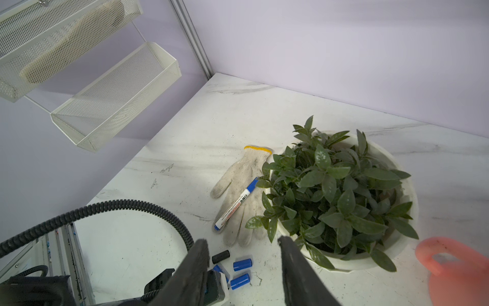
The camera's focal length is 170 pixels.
### I'm trying to figure out which is farther from the gripper's fingertips, the white work glove at 245,169 or the blue cap at 245,264. Which is it?
The white work glove

### From the camera's perspective, does the hand sit right or left of the plant at 335,190?
Left

### Can you tell me whether moving the gripper 3 cm forward would leave its fingertips short of the plant at 335,190?
Yes

### Taking the blue cap at 245,264 as the starting point, is the plant at 335,190 up or down in the frame?
Up

